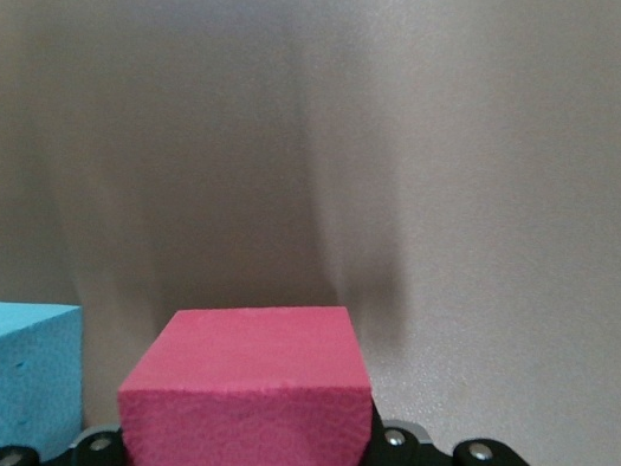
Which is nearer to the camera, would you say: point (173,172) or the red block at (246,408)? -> the red block at (246,408)
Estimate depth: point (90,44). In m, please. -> 0.176 m
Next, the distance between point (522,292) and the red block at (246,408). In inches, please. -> 4.7 in
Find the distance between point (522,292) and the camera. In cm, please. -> 17.6 cm
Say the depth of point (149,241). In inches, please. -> 7.0 in
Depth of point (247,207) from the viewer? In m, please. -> 0.176 m
